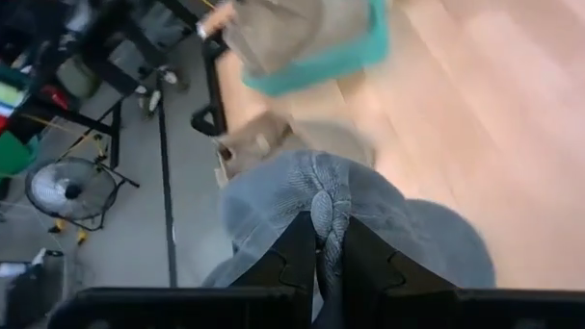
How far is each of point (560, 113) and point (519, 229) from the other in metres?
0.14

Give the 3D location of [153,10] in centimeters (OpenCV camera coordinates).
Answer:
(-137.7, -153.5, 311.8)

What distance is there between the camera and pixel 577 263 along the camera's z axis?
28.7 centimetres

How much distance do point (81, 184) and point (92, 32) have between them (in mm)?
1174

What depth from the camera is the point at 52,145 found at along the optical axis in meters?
3.82

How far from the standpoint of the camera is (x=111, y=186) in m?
2.50

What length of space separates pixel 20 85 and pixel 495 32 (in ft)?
8.80

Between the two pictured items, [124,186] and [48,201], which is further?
[124,186]

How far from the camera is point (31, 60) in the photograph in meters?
2.14

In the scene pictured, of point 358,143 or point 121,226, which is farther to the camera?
point 121,226

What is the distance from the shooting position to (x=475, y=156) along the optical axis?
1.209 ft

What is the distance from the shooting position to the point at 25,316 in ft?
8.08

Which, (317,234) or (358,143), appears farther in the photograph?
(358,143)

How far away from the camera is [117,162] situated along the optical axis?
282.7 centimetres

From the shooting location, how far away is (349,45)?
0.47 meters

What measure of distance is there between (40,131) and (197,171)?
3.48 metres

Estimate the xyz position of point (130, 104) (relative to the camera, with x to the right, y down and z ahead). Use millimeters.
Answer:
(-1574, -585, 3049)

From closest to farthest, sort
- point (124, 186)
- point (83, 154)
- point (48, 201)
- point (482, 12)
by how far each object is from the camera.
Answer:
point (482, 12) < point (48, 201) < point (124, 186) < point (83, 154)

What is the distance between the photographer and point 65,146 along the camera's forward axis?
3.56m

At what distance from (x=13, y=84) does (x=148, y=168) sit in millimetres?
984

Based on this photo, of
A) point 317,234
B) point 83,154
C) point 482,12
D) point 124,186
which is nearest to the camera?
point 317,234

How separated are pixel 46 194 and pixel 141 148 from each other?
730mm

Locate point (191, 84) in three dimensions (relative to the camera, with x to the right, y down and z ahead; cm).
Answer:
(-80.7, -64.2, 250.9)
